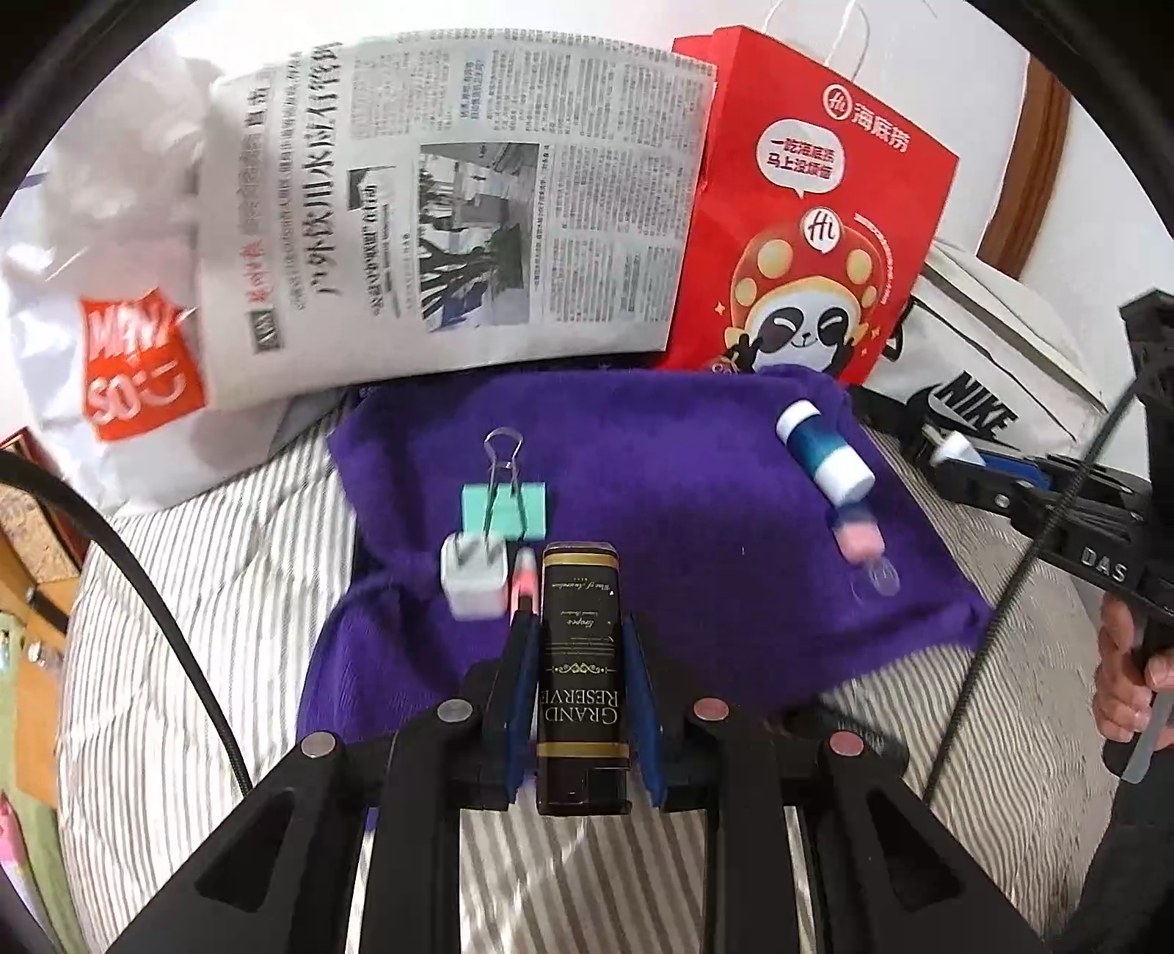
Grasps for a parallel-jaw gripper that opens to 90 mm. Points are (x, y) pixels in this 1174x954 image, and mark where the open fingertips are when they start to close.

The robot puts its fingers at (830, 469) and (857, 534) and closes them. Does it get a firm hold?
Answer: No

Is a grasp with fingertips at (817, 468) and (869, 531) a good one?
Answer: No

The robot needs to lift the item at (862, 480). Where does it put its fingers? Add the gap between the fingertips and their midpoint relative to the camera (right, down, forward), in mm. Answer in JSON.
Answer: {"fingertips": [[813, 506], [870, 499]], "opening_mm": 58, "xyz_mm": [175, -4, 261]}

